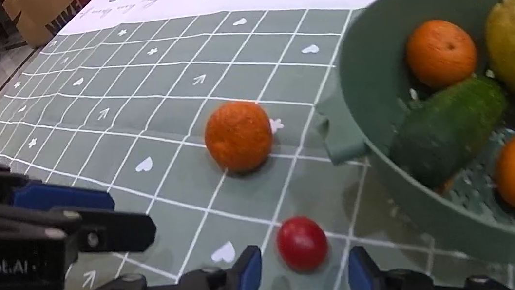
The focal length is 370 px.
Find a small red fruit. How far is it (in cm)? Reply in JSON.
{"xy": [301, 243], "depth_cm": 18.7}
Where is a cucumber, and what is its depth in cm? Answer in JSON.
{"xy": [449, 130], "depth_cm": 13.9}
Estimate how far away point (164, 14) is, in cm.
43.7
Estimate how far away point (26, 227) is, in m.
0.087
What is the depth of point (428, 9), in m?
0.221
